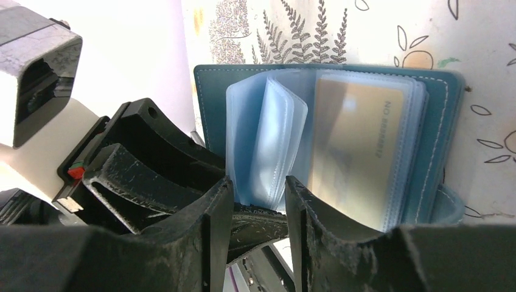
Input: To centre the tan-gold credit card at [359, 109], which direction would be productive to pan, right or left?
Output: Right.
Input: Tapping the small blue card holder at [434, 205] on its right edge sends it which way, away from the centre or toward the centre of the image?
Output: Toward the centre.
